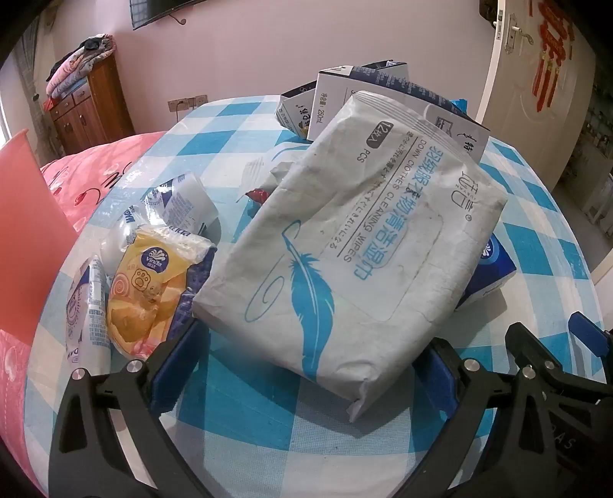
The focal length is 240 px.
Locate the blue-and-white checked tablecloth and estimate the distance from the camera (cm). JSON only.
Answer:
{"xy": [237, 425], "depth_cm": 8.2}

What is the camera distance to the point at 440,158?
0.266ft

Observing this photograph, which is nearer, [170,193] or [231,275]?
[231,275]

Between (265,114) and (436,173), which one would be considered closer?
(436,173)

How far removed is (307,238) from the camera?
0.085 metres

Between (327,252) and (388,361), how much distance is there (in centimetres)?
4.4

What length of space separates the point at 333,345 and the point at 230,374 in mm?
58

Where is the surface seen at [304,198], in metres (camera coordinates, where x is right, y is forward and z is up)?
(0.000, 0.087, 0.019)

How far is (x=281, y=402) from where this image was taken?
90 millimetres

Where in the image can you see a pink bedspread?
(95, 172)

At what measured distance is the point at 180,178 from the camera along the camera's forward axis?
134mm

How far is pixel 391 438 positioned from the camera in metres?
0.076

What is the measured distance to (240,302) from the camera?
3.23 inches

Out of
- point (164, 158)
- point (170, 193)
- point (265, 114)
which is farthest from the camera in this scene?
point (265, 114)

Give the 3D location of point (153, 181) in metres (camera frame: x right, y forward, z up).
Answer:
(-0.148, 0.190, 0.067)

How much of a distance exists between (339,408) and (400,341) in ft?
0.157

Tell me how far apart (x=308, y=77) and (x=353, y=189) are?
1.323 metres

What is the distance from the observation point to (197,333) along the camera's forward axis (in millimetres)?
94

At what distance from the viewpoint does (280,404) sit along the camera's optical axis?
8.9cm
